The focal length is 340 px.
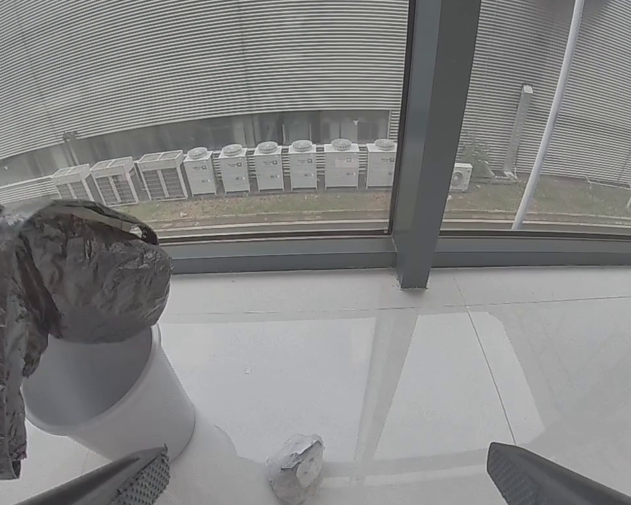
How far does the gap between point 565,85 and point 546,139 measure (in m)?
0.146

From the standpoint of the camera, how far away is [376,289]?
0.814m

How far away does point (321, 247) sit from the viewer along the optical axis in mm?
871

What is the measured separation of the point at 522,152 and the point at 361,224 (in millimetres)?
467

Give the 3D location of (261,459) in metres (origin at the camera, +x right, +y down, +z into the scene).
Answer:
(-0.095, 0.349, 0.506)

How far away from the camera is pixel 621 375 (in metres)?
0.562

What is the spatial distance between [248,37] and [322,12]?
156 mm

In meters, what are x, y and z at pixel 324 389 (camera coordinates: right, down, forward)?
(0.016, 0.260, 0.610)

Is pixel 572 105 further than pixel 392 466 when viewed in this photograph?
Yes

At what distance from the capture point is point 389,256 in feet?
2.801

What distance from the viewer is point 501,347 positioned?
25.87 inches

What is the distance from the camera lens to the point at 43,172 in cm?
79.1

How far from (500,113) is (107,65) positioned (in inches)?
35.42

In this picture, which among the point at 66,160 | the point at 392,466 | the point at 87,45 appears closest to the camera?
the point at 392,466

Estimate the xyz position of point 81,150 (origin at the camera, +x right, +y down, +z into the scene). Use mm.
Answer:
(-604, -274, 763)

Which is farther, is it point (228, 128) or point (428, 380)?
point (228, 128)

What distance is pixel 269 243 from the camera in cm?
89.6

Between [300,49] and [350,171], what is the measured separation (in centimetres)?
30.8

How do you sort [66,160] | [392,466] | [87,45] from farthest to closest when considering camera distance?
[66,160]
[87,45]
[392,466]

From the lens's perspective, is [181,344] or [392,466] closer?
[392,466]

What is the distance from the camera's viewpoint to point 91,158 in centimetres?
78.1

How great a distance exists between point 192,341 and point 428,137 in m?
0.637

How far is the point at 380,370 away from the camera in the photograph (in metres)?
0.635
